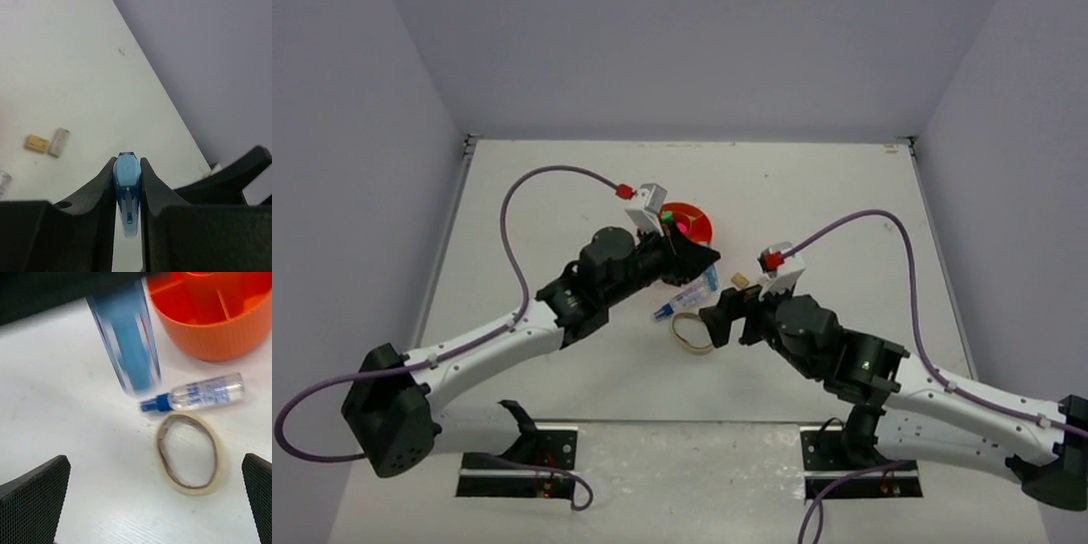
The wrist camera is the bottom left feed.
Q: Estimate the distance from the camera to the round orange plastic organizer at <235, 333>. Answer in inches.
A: 12.1
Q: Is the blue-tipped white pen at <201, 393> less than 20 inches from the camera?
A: yes
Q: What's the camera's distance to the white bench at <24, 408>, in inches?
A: 19.0
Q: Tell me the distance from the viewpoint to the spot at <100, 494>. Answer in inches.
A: 14.9
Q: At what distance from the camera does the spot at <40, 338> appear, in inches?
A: 20.7
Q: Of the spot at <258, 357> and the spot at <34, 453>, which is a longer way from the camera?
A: spot at <34, 453>
